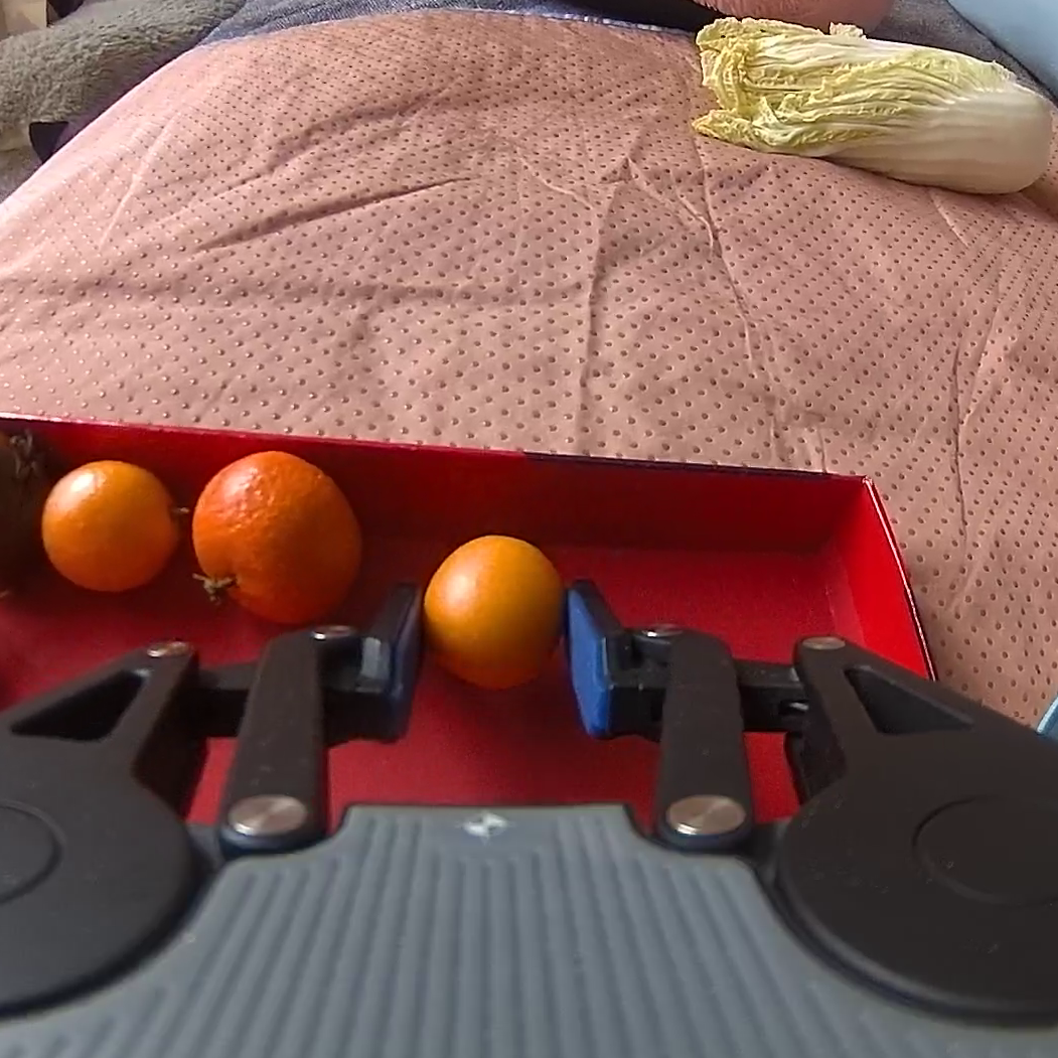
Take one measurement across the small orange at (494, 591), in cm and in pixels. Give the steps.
Real size: about 3.1 cm
Endpoints: (485, 690), (500, 535)
Size in pixels = sqrt((500 - 485)^2 + (690 - 535)^2) = 156 px
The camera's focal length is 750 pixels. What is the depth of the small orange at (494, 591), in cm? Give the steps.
Depth = focal length * real size / size in pixels = 750 * 3.1 / 156 = 14.9 cm
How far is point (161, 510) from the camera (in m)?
0.172
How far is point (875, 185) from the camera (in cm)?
32.2
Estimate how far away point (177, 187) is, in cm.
28.9
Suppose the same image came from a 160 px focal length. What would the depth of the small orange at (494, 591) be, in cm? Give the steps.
Depth = focal length * real size / size in pixels = 160 * 3.1 / 156 = 3.2 cm
